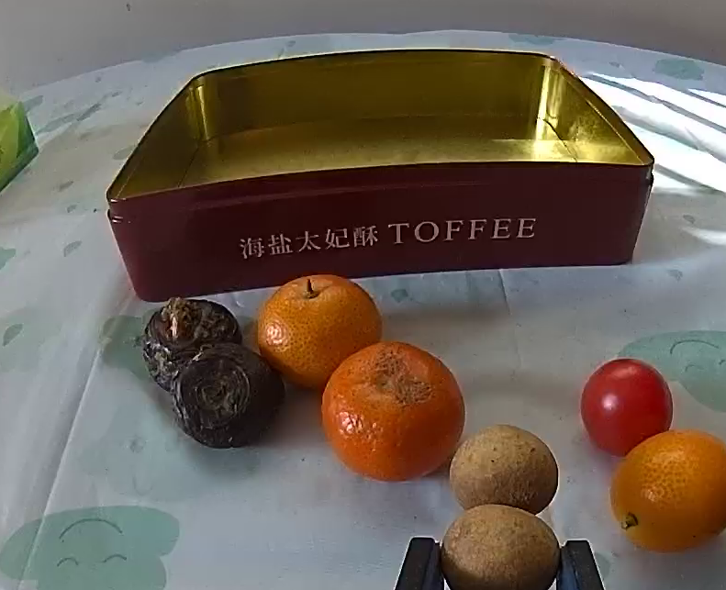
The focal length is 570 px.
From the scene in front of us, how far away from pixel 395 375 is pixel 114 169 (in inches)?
11.95

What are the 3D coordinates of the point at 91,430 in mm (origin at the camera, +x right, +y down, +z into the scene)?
(-105, 44, 192)

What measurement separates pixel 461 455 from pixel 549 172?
0.132 m

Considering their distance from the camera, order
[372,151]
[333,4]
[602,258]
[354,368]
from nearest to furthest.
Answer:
[354,368] → [602,258] → [372,151] → [333,4]

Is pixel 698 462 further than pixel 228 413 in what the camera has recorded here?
No

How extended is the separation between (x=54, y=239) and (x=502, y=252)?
0.844 feet

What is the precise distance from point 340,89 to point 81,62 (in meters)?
0.597

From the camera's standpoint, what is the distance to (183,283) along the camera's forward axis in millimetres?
241

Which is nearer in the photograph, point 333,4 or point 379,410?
point 379,410

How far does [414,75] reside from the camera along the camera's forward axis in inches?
14.16

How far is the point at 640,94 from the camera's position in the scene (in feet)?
1.426

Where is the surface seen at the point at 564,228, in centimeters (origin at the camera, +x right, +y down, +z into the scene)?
(8.4, -3.0, 23.0)

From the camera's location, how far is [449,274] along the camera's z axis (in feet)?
0.791

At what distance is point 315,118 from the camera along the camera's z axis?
0.377 m

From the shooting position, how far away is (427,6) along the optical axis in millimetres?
663

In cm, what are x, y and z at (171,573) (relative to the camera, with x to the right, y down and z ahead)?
(-6.1, 7.7, 14.7)

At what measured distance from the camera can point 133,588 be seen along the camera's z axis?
0.143 m

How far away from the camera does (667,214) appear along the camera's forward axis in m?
0.278

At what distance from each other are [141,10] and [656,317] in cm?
77.1

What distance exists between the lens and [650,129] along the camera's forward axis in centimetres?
37.4

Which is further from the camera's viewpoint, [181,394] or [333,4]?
[333,4]

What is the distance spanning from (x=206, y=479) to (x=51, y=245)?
8.18 inches

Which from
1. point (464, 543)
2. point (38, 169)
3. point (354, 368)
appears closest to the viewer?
point (464, 543)
